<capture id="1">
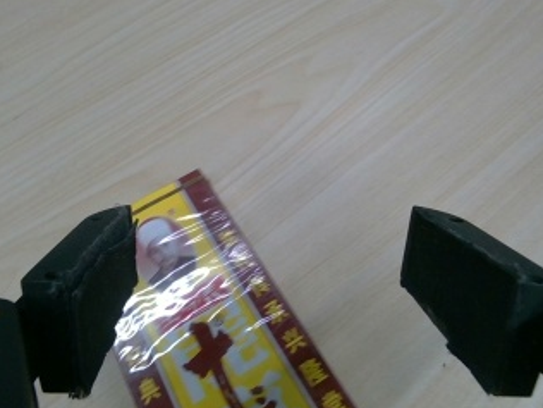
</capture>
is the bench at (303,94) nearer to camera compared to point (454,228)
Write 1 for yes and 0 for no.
0
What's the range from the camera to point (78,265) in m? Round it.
0.07 m.
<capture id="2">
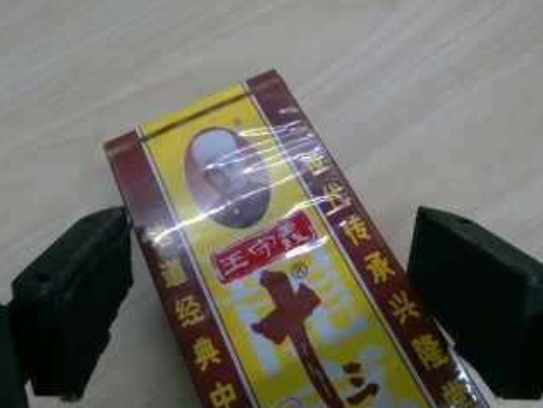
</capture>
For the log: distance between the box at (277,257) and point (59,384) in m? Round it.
0.06 m.
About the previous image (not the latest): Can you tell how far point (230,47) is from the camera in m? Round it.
0.23 m.
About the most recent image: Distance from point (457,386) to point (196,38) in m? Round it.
0.15 m.
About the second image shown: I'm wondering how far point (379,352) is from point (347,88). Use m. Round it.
0.10 m.
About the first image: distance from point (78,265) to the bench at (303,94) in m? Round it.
0.17 m.
